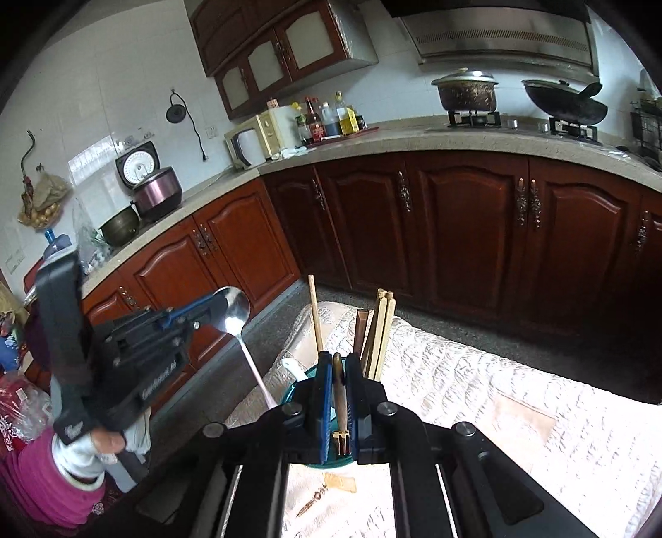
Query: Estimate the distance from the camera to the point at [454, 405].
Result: 0.303m
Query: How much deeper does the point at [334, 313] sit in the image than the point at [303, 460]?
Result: 0.411m
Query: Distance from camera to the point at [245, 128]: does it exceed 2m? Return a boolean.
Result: False
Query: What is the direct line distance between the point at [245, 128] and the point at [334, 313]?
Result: 1.397m
